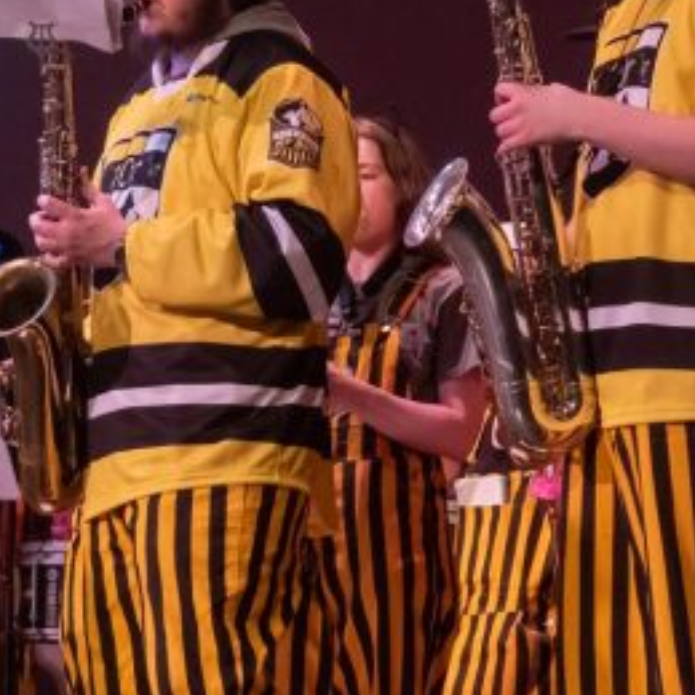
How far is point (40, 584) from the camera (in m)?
8.516
